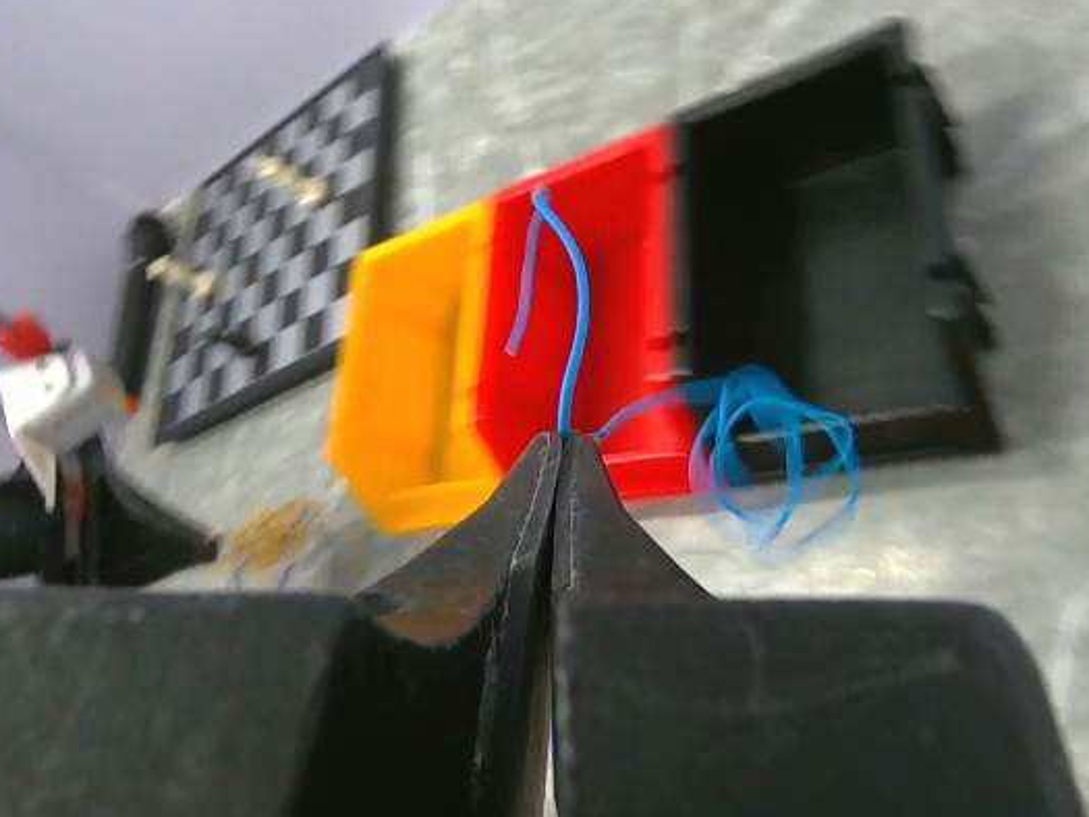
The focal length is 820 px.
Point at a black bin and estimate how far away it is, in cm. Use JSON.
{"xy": [822, 272], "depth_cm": 41.2}
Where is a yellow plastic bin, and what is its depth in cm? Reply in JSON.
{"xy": [407, 453], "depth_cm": 53.2}
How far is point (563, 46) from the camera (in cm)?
61.5
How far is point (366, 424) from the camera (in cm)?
51.4
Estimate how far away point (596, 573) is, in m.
0.083
